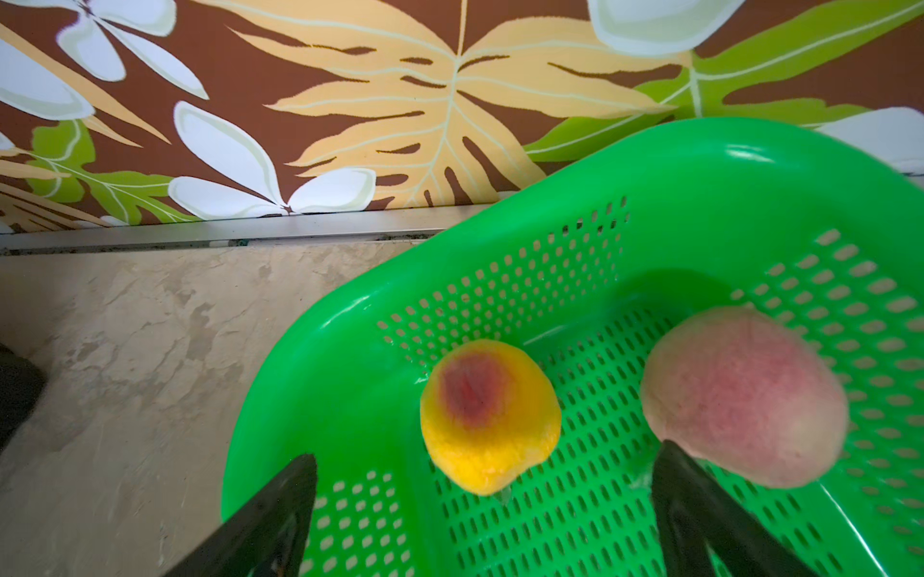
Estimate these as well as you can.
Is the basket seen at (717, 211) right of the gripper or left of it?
Right.
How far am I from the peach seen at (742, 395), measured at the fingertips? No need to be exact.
11 cm.
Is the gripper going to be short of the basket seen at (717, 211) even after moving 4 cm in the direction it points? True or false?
True.
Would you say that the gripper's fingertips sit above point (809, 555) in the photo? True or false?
True.
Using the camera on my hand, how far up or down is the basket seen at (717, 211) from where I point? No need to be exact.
Up 5 cm.
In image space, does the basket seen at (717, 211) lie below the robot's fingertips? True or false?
False.
